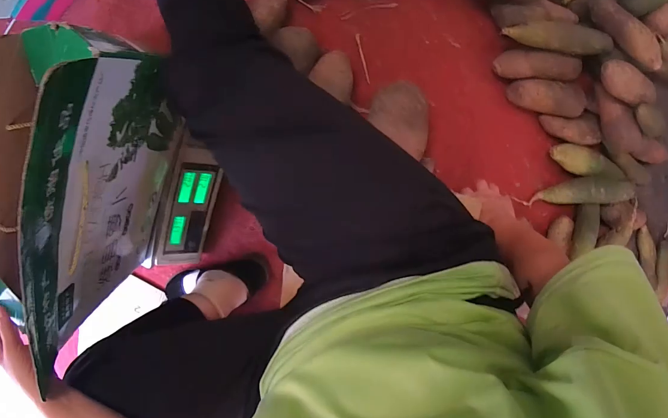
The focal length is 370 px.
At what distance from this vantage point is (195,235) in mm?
652

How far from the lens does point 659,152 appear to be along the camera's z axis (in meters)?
0.542

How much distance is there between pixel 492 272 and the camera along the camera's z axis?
324 millimetres

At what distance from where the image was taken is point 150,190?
0.503 meters

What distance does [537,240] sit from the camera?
15.27 inches

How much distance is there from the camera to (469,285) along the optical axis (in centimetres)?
31.7

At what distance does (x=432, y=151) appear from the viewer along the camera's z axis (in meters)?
0.633

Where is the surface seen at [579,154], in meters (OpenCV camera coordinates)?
(0.445, -0.115, 0.562)

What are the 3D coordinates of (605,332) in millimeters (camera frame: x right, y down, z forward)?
(174, 76, 179)

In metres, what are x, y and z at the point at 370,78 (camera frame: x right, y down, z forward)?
(0.056, -0.222, 0.595)

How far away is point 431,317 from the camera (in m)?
0.286

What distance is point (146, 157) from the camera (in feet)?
1.416
